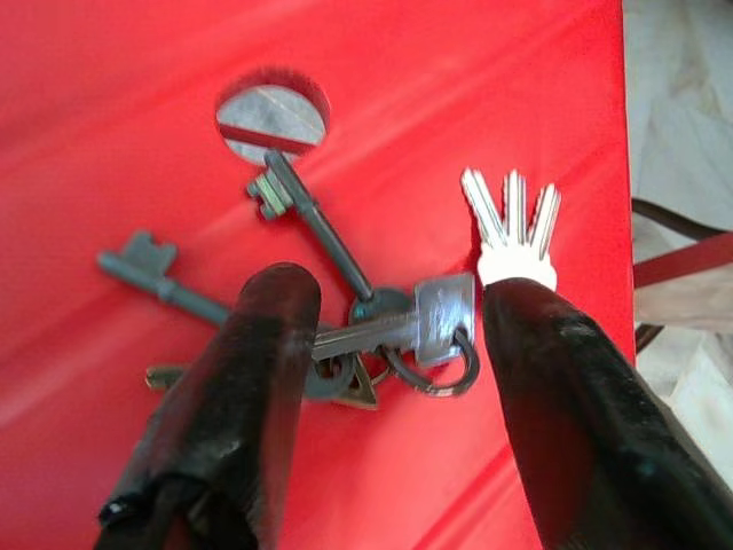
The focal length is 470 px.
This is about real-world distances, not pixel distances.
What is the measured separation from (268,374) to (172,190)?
0.074m

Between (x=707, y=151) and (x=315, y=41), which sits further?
(x=707, y=151)

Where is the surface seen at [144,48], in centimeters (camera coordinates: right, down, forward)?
(-5.7, -5.8, 12.0)

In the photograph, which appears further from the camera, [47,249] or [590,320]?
[47,249]

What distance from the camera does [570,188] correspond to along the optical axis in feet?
0.531

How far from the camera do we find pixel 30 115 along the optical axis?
0.358 ft

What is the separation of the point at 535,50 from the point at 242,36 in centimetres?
10.5

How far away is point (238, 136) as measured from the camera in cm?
12.8

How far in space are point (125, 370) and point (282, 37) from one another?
0.328 ft

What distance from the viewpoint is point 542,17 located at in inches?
6.67

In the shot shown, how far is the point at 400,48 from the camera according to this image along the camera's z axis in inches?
5.73

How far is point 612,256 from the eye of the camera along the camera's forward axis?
0.164 m

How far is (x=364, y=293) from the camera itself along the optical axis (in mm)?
125

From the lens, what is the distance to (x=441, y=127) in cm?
14.9

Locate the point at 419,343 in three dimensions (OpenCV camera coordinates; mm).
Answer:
(15, 20, 123)

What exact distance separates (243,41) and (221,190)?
0.144 ft

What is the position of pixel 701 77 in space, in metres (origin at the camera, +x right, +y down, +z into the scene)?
(0.649, -0.363, 0.866)

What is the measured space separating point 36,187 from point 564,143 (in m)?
0.162

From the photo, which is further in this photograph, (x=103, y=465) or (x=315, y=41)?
(x=315, y=41)

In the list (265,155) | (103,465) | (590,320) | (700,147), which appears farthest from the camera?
(700,147)

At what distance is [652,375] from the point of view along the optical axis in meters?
0.717

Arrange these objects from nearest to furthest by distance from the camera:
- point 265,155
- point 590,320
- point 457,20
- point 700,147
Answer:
1. point 590,320
2. point 265,155
3. point 457,20
4. point 700,147
